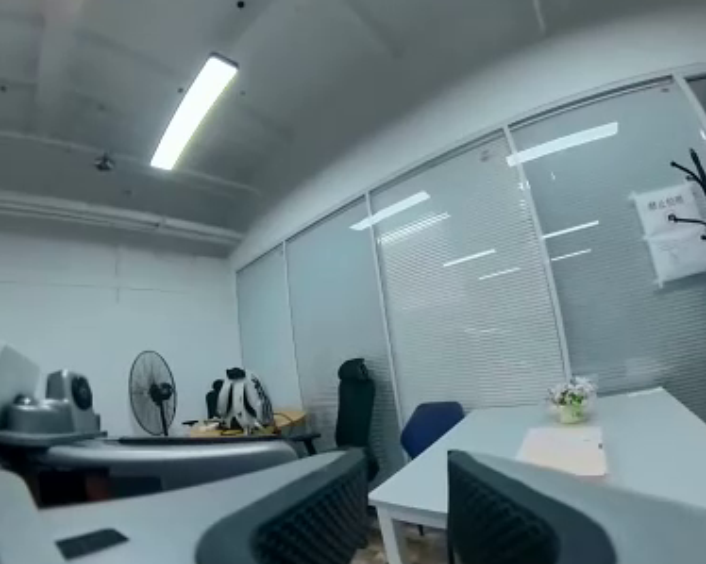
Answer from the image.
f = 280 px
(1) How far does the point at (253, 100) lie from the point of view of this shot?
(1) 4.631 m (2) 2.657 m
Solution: 2
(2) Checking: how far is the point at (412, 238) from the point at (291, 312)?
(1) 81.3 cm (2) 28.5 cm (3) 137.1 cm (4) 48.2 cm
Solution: 3
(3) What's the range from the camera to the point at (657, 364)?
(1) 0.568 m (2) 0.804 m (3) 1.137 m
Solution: 2
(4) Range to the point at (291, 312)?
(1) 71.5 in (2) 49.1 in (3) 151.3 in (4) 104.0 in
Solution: 4
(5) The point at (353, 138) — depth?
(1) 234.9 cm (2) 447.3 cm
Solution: 1
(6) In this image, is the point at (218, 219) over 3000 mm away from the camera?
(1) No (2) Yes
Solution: 2
